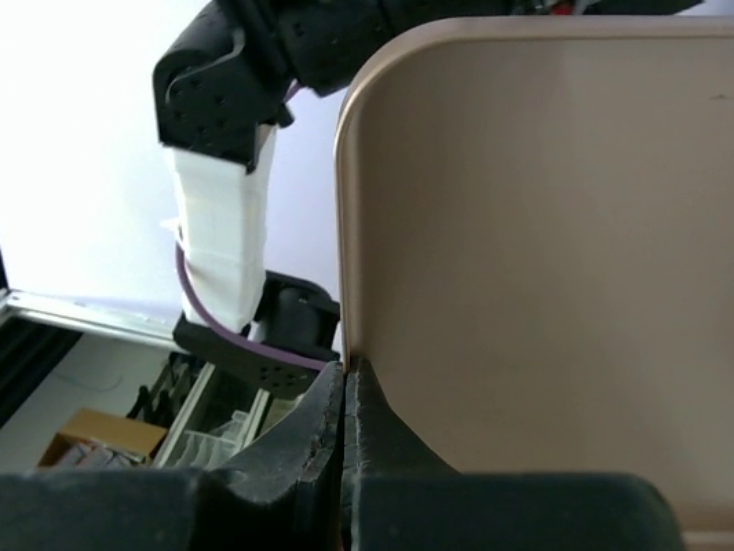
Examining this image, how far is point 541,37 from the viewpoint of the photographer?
0.116 metres

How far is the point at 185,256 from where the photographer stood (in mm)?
403

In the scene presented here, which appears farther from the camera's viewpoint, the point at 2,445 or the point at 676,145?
the point at 2,445

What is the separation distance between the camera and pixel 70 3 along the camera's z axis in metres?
0.648

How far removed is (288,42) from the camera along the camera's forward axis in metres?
0.271

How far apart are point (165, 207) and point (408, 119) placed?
0.728 m

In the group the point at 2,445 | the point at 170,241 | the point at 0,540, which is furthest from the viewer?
the point at 2,445

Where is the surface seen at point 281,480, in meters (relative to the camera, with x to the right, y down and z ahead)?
(-0.011, 0.027, 0.070)

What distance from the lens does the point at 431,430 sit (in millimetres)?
168

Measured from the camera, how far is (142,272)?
0.858 meters

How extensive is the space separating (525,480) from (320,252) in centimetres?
75.9

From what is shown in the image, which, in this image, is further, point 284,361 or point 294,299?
point 294,299

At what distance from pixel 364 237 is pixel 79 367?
9.497ft

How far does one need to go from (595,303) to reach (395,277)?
0.056 meters

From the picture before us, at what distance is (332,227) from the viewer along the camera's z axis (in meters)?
0.762

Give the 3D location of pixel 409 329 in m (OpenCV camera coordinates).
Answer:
(0.012, 0.015, 0.150)

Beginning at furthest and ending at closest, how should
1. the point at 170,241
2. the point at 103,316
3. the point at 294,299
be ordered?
the point at 103,316
the point at 170,241
the point at 294,299

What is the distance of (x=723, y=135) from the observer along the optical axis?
0.127 m

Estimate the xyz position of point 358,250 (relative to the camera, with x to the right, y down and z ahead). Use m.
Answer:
(-0.002, -0.006, 0.137)

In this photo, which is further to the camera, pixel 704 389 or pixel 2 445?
pixel 2 445

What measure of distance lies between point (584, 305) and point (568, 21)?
0.072 m

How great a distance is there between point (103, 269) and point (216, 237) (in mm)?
580

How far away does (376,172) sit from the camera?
0.127 meters
